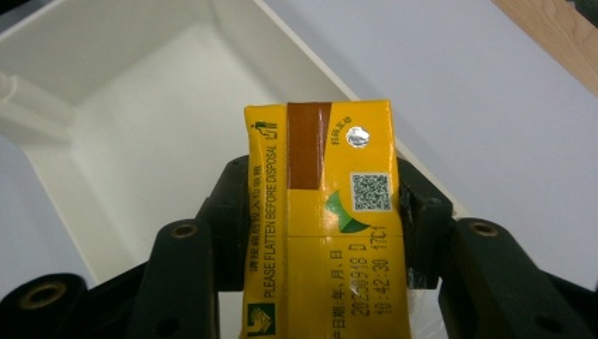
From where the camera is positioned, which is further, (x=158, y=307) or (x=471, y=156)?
(x=471, y=156)

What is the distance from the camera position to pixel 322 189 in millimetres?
84

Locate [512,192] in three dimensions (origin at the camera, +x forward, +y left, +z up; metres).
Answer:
(0.235, -0.165, -0.018)

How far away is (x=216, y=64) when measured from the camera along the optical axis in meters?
0.280

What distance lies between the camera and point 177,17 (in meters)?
0.276

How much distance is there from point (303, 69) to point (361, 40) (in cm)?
8.7

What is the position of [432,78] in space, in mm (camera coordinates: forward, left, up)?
(266, -117, 79)

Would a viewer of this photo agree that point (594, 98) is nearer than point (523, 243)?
No

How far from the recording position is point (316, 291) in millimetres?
76

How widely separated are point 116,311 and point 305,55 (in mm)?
189

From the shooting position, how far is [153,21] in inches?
10.39

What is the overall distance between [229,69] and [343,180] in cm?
22.7

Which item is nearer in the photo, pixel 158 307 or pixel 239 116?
pixel 158 307

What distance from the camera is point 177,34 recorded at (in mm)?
286

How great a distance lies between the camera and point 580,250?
0.220 m

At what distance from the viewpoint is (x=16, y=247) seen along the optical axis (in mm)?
255

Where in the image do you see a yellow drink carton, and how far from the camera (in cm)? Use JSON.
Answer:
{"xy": [320, 212], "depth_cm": 8.2}

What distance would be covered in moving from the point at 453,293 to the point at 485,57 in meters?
0.267
